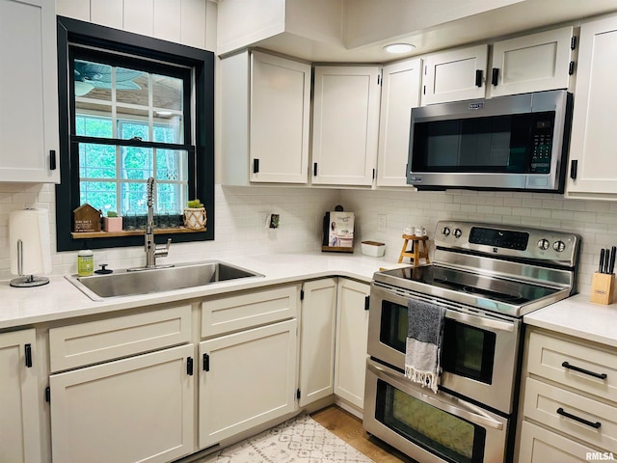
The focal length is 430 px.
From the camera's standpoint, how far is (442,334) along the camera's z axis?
1972 millimetres

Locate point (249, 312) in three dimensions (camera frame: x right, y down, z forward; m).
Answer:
(-0.31, 0.42, 2.25)

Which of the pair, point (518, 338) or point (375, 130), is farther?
point (375, 130)

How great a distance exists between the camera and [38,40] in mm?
1807

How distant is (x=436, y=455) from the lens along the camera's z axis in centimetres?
207

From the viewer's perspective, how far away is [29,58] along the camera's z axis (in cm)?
179

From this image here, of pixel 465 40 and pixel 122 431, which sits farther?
pixel 465 40

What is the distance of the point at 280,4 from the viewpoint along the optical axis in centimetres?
222

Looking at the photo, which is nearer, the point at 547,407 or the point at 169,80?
the point at 547,407

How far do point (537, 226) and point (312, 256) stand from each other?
4.58 ft

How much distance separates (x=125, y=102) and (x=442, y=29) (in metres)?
1.75

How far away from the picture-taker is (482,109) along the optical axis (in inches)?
83.7

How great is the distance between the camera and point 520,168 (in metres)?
2.02

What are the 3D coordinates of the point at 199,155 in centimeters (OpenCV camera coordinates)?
(-69, -48, 273)

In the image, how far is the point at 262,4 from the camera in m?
2.32

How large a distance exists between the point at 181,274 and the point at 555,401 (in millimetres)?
1951

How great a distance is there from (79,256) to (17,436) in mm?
853

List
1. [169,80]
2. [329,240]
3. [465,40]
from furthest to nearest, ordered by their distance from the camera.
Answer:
[329,240] → [169,80] → [465,40]

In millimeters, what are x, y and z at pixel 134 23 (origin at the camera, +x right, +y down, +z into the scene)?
(-941, -1124, 2352)

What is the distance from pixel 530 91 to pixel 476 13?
17.2 inches

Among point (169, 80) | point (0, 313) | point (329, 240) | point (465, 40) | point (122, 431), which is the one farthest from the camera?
point (329, 240)

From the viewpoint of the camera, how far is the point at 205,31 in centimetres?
262

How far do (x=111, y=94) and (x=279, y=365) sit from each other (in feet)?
5.86
